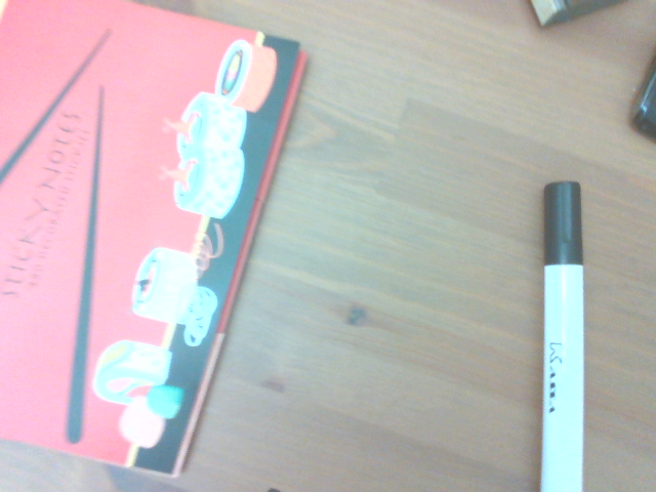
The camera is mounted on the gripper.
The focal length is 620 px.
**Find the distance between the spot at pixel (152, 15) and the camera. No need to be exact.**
About 10 inches.

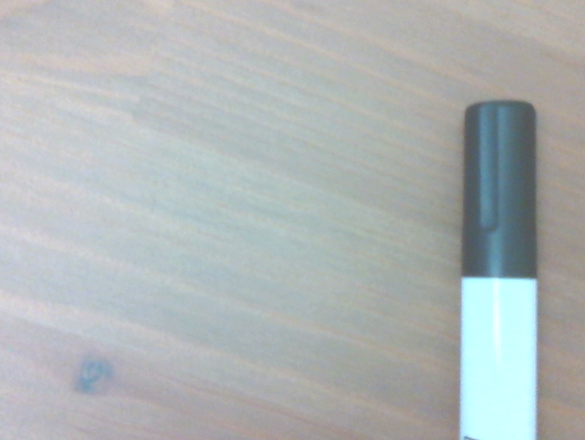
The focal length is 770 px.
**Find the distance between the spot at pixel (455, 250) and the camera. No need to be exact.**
About 7 inches.

